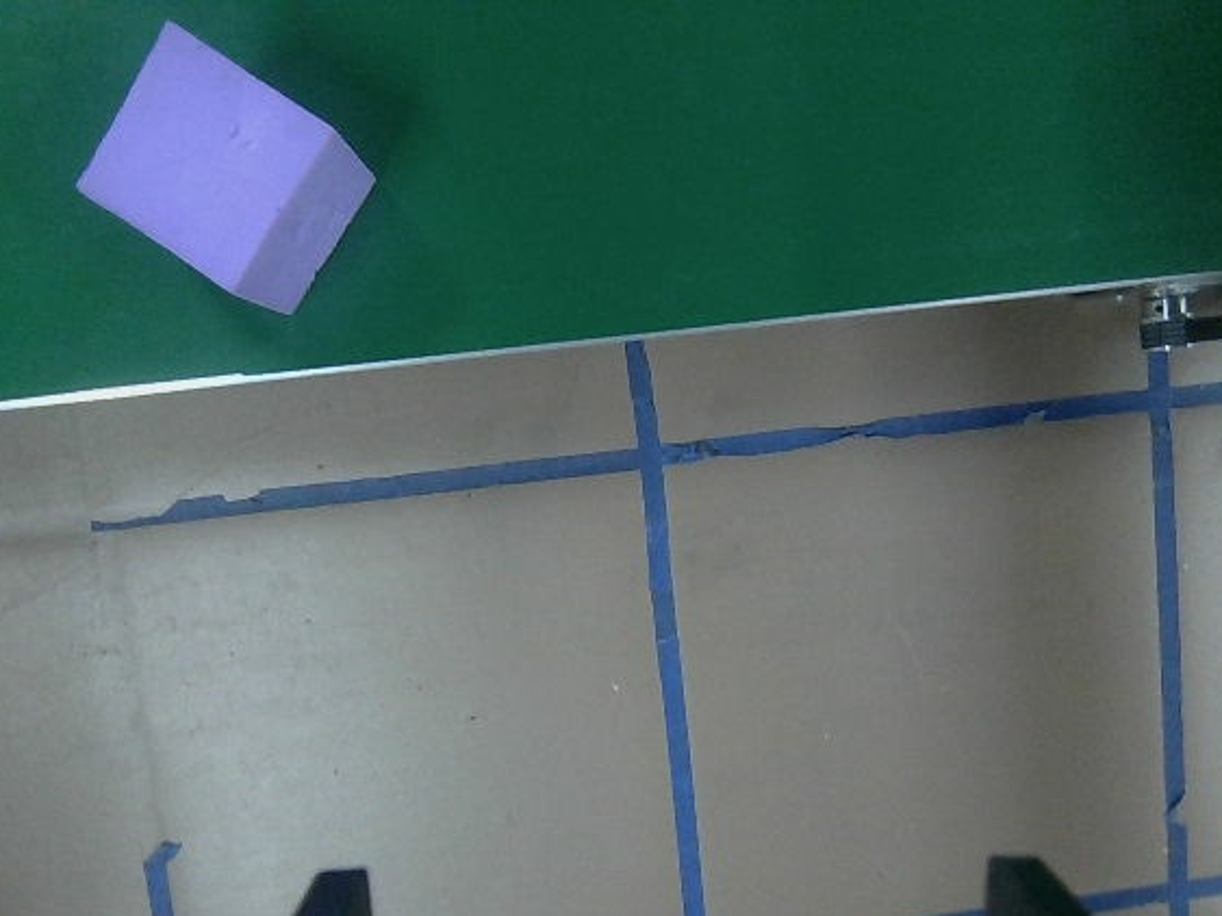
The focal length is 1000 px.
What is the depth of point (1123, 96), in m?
0.381
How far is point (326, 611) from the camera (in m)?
0.460
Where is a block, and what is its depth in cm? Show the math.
Position in the image: (209, 161)
Edge pixels: (174, 253), (278, 93)
Apparent span = sqrt((278 - 174)**2 + (253 - 93)**2) = 191 px
True span ~ 6.1 cm
Depth = focal length * true span / apparent span = 1000 * 6.1 / 191 = 31.9 cm
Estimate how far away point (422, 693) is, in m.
0.466
